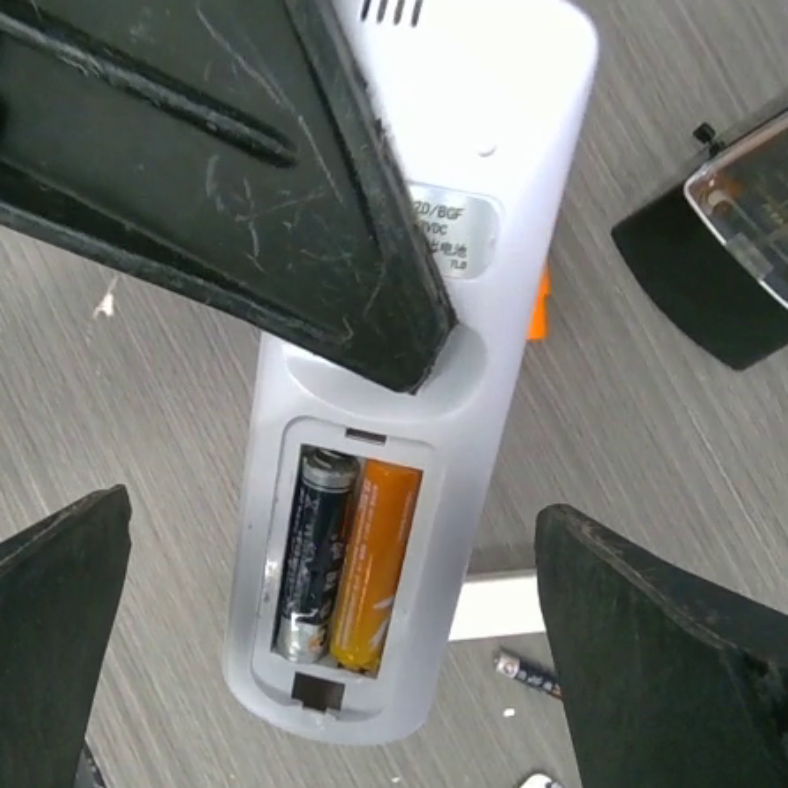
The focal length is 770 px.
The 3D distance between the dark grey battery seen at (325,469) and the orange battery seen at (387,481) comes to one centimetre.
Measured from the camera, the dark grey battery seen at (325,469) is thirteen centimetres away.
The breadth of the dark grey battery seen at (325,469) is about one centimetre.
